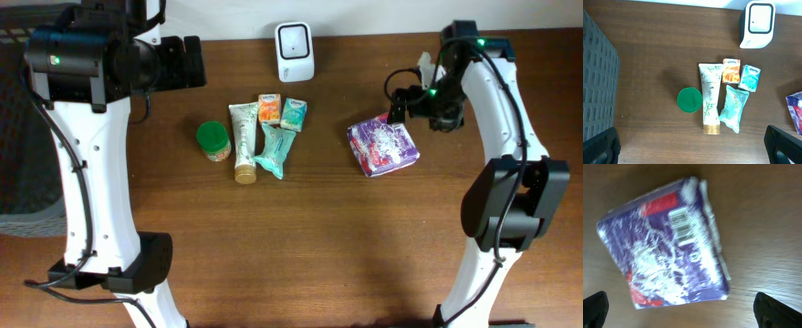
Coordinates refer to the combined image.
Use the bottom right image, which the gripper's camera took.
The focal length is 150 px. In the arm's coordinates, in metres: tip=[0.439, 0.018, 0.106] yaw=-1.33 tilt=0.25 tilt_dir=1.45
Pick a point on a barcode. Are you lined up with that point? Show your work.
Barcode: at (682, 227)
Going straight down, the gripper lands at: (693, 262)
Error right in the image ≈ -0.011 m
Error up in the image ≈ 0.035 m
Image right, in the arm's axes = (cos(yaw), sin(yaw)) = (cos(-1.33), sin(-1.33)) = (0.238, -0.971)
Image up, in the arm's axes = (-sin(yaw), cos(yaw)) = (0.971, 0.238)
Move = error right · image right + error up · image up = -0.011 · (0.238, -0.971) + 0.035 · (0.971, 0.238) = (0.031, 0.019) m
Target = tip + move = (0.439, 0.018) + (0.031, 0.019) = (0.470, 0.037) m
Length of the move = √(0.031² + 0.019²) = 0.036 m
Lined up (within 0.02 m)? 0.036 ≥ 0.02, so no
